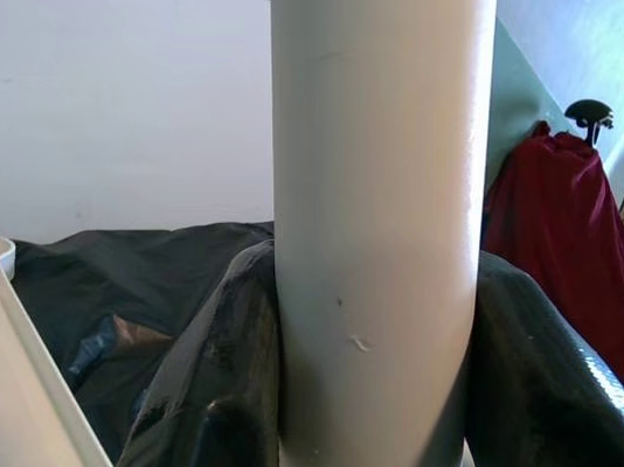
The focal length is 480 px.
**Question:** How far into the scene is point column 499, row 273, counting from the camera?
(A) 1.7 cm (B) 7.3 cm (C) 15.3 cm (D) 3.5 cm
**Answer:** B

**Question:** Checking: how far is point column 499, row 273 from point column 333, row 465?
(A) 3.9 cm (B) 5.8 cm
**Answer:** A

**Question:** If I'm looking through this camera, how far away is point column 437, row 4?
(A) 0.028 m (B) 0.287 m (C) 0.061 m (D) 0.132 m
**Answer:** C

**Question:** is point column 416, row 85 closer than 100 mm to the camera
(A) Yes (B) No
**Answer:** A

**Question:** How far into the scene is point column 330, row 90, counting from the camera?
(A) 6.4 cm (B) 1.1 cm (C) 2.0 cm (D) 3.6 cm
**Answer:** A

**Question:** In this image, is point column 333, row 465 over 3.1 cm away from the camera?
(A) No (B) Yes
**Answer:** B

